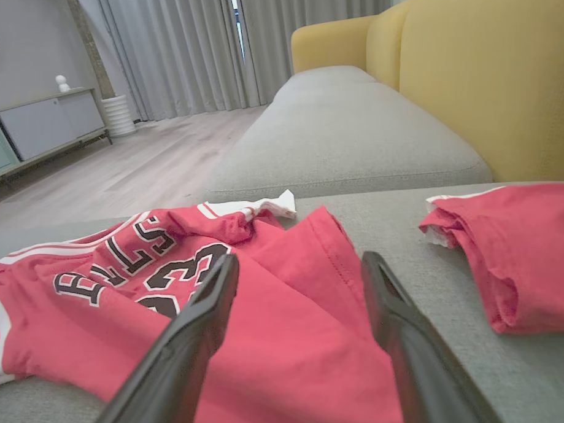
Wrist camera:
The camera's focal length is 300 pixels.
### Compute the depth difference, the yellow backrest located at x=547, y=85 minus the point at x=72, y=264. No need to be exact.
13 cm more distance.

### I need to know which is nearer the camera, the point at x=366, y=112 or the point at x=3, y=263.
The point at x=3, y=263 is nearer.

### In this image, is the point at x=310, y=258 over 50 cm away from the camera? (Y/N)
N

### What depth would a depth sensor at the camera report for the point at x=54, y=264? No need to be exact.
28 cm from the camera.

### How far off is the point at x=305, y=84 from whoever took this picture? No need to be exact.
It's roughly 164 cm from the lens.

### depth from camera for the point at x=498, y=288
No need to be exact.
The camera is 16 cm from the point at x=498, y=288.

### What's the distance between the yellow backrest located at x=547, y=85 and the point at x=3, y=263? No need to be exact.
Straight line: 71 cm.

